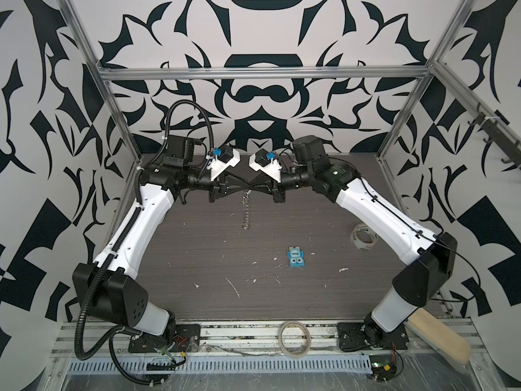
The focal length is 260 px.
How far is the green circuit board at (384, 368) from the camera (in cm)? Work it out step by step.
Actual size: about 7.2 cm
Edge pixels: (370, 368), (397, 368)
Size in the image = 397 - 370 = 27 px
Depth = focal length * actual size / size in the image = 260 * 7.2 / 27 = 69.3 cm
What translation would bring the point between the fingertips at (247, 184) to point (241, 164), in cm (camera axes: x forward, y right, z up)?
-8.5, -1.2, 4.7
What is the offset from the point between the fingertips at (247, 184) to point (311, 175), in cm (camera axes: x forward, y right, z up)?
-10.2, 15.0, 2.2
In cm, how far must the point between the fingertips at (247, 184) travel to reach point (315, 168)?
19.3
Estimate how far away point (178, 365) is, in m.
0.715
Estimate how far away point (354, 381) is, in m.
0.694
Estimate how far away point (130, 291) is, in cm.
43.0
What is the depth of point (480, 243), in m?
0.748
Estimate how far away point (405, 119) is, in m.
1.097
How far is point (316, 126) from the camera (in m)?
1.165
